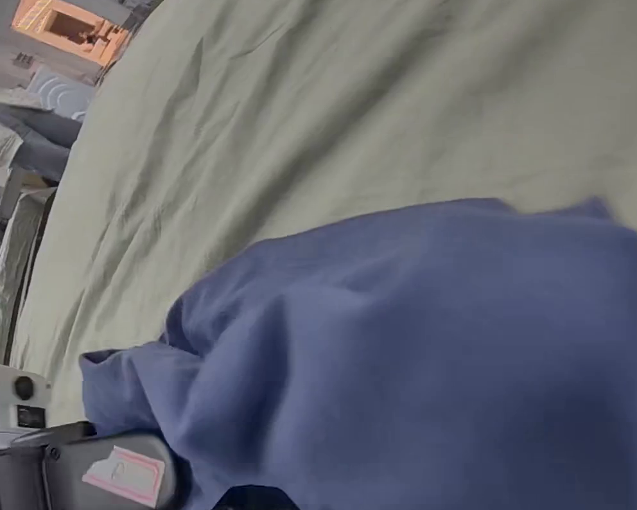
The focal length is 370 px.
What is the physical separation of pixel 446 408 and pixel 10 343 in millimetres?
1803

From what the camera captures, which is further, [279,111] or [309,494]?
[279,111]

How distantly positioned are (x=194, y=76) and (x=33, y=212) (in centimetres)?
174.5

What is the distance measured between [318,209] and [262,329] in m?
0.055

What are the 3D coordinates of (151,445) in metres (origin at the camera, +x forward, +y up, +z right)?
(0.119, -0.073, -0.065)

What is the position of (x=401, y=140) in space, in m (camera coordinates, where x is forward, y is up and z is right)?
(0.131, 0.042, 0.031)

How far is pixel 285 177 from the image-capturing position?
0.165 metres

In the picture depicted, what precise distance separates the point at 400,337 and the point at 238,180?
131 mm

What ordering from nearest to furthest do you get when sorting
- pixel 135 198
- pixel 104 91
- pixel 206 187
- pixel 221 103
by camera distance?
pixel 206 187
pixel 221 103
pixel 135 198
pixel 104 91

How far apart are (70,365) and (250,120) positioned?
0.294 m

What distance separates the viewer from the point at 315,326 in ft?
0.355

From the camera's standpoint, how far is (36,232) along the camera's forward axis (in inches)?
57.72

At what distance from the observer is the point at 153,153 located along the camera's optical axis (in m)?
0.305

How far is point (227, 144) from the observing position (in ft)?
0.701

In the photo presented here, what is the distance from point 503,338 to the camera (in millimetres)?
82

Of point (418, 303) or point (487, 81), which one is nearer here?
point (418, 303)

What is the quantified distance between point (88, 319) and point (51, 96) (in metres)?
2.796

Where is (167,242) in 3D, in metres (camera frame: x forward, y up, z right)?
(0.224, 0.011, -0.096)

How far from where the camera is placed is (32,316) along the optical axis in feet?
1.861

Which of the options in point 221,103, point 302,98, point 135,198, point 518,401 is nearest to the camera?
point 518,401

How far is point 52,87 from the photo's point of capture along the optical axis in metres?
2.117

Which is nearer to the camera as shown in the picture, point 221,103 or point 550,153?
point 550,153

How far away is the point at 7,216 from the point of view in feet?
8.623
